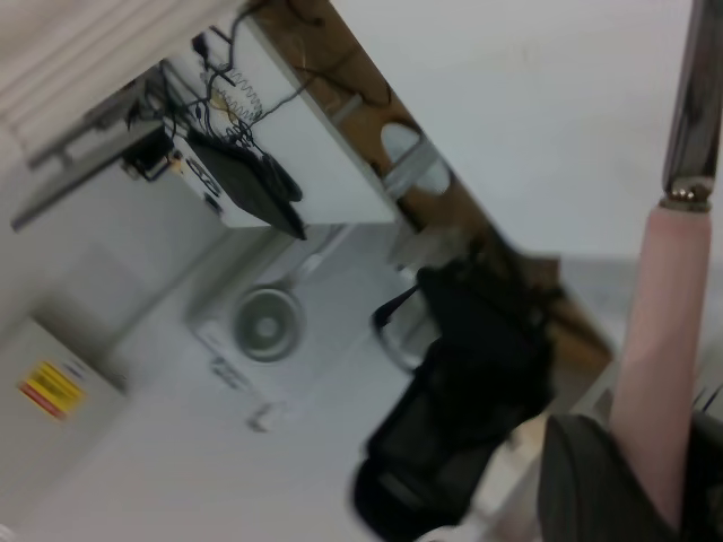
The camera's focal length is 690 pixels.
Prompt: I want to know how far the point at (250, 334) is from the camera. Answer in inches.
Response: 96.2

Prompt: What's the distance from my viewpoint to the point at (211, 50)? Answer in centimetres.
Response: 127.1

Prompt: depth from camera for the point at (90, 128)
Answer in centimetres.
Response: 192.0

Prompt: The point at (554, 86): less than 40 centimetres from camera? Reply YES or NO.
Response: NO

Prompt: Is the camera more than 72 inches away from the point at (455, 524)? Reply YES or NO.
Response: YES

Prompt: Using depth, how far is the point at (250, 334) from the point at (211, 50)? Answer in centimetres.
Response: 133.2

